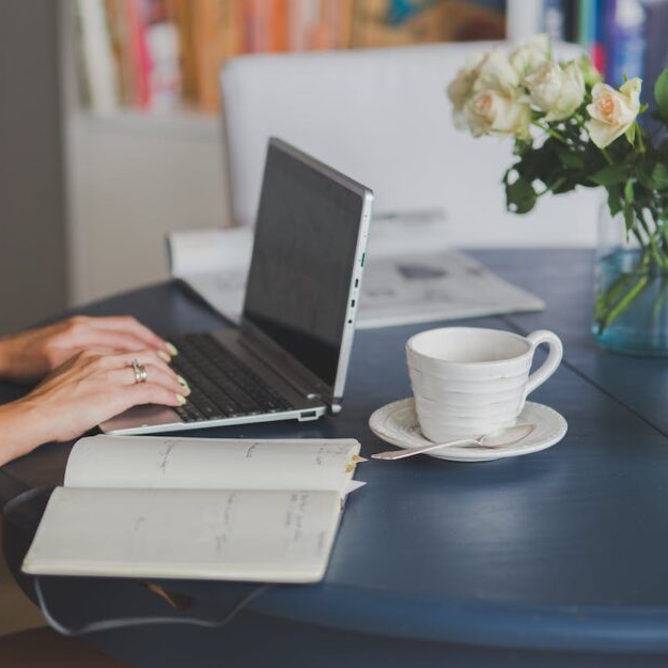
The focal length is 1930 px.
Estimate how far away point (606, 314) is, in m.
1.637
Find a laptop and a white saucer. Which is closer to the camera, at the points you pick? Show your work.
Laptop: at (278, 309), depth ≈ 164.4 cm
White saucer: at (409, 432), depth ≈ 143.9 cm
Compare the depths: 143.9 < 164.4
Closer to the camera: white saucer
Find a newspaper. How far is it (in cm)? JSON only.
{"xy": [381, 282], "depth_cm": 187.8}
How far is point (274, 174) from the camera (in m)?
1.695
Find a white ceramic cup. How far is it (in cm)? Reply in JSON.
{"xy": [475, 378], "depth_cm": 138.0}
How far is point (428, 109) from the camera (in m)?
2.230
